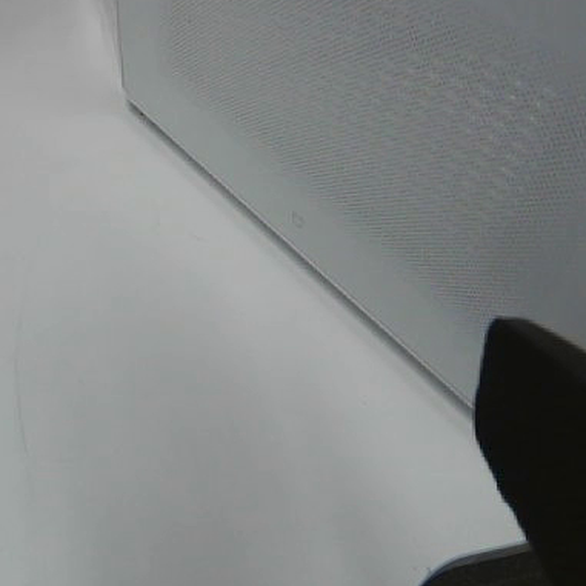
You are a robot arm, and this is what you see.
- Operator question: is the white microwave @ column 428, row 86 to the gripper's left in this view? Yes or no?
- no
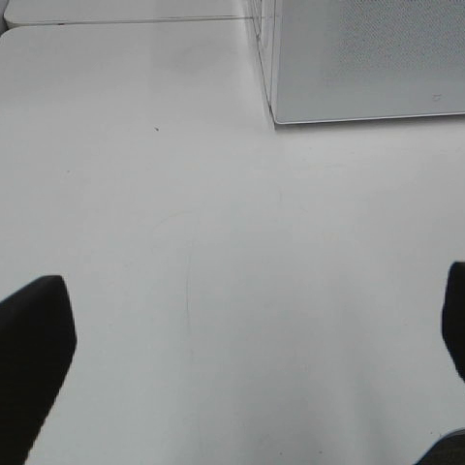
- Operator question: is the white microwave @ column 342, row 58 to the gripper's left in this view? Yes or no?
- no
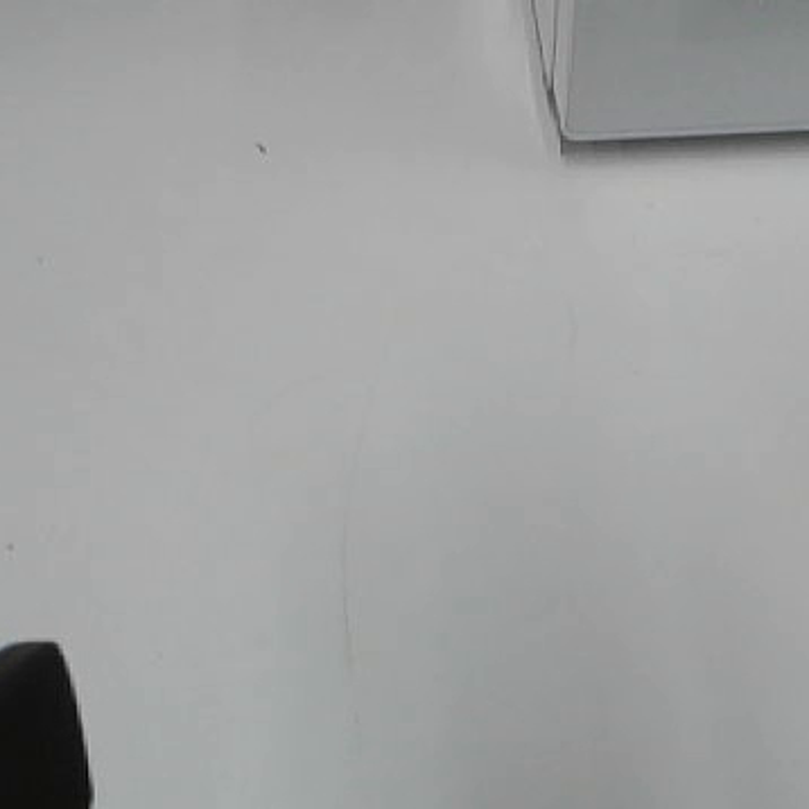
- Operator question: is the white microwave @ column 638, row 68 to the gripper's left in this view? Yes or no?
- no
